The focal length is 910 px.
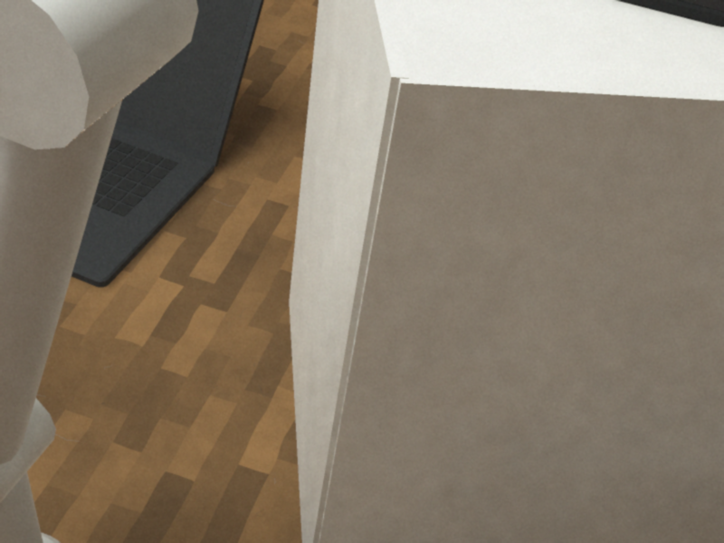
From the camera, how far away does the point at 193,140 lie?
3.491 feet

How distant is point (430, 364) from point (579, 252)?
11.0cm

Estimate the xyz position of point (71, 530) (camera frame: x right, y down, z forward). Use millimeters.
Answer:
(-231, 206, 722)

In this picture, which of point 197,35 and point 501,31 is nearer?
point 501,31

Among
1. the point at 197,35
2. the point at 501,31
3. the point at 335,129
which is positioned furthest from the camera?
the point at 197,35

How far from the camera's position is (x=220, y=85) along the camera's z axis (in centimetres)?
104.5

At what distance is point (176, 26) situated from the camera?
0.32 m

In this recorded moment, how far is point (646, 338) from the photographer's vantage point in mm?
528

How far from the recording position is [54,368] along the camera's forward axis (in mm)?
835

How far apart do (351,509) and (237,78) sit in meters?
0.58

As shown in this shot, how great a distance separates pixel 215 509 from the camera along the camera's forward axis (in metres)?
0.75

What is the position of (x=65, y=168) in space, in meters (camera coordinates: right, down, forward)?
(-0.109, -0.038, 0.334)

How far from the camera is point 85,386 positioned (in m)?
0.82

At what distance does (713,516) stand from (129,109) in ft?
2.52

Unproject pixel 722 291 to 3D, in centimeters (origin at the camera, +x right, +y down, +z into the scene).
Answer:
(20.1, 1.1, 50.5)

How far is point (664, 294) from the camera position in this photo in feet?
1.65

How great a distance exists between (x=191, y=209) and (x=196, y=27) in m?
0.21

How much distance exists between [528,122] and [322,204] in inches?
10.10

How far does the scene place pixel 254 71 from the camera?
123.9 centimetres

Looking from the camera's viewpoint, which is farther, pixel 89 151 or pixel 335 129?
pixel 335 129

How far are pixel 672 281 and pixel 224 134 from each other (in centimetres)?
67.1

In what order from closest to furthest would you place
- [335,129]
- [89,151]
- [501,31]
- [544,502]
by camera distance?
[89,151] → [501,31] → [335,129] → [544,502]
